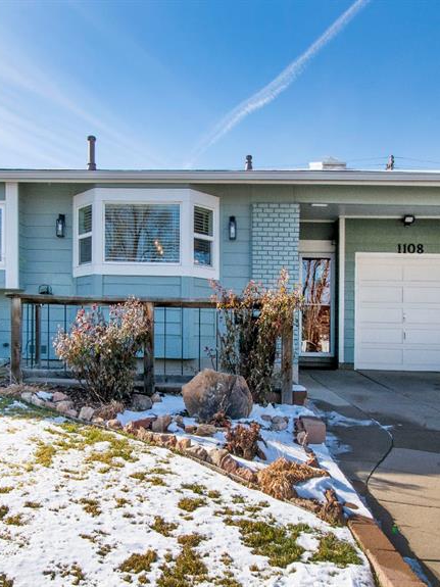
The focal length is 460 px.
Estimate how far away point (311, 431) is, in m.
3.959
